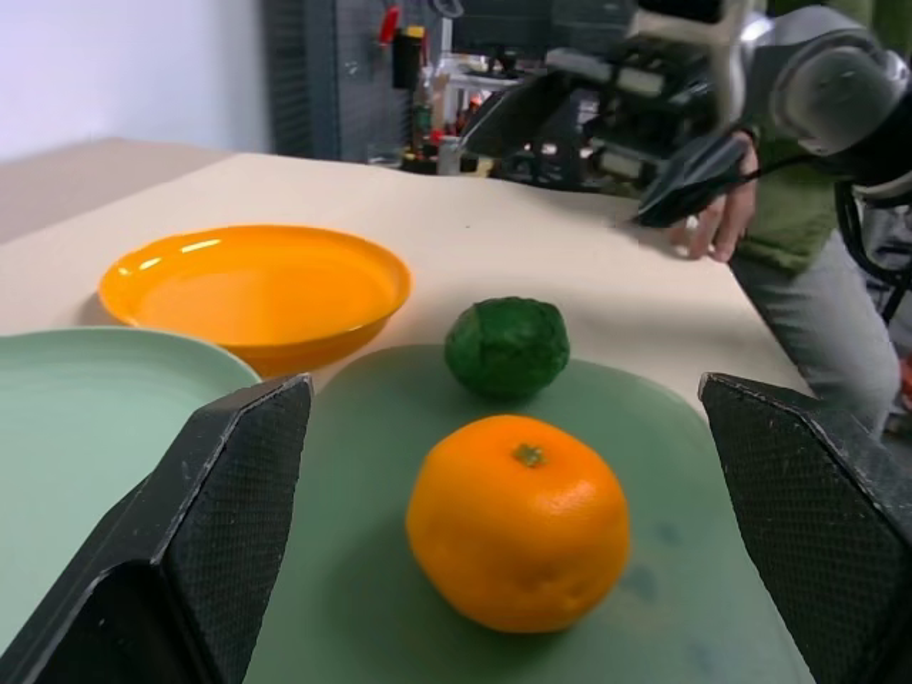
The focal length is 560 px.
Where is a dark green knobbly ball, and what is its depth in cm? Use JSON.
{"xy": [508, 345], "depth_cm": 28.1}
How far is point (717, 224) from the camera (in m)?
0.51
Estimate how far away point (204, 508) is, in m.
0.06
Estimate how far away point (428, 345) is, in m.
0.34
